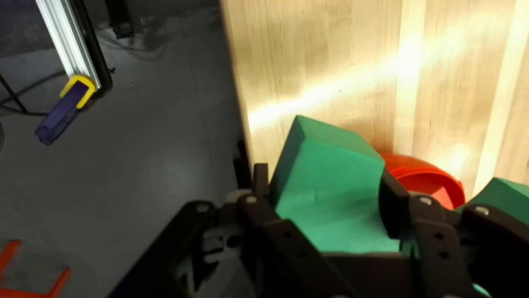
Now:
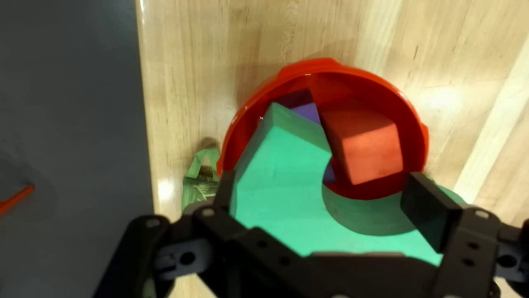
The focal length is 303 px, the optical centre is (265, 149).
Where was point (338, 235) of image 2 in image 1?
hidden
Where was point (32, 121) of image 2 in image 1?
[54, 211]
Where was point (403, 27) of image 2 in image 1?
[420, 113]
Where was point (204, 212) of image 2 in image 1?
on the gripper
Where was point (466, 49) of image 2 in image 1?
[460, 113]
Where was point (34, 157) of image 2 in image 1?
[64, 243]
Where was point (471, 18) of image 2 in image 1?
[459, 96]
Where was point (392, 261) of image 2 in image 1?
on the gripper
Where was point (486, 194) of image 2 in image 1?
hidden
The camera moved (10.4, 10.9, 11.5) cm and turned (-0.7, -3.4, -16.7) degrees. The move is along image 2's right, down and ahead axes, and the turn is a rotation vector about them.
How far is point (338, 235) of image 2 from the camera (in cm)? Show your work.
Same point in image 1: hidden, so can't triangulate
Estimated depth: about 19.1 cm
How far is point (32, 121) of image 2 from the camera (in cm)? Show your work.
Same point in image 1: (54, 211)
Lens distortion: small
Without the rotation = (54, 211) rotated by (0.7, 3.4, 16.7) degrees = (72, 147)
Shift in x = 72 - 32 = 40 px
Pixels from centre = 72 - 265 = -193 px
Depth = (focal length * move right - pixels from centre * move ahead) / shift = (303 * 10.4 - (-193) * 11.5) / 40 = (3151.2 - (-2219.5)) / 40 = 5370.7 / 40 = 134.3 cm
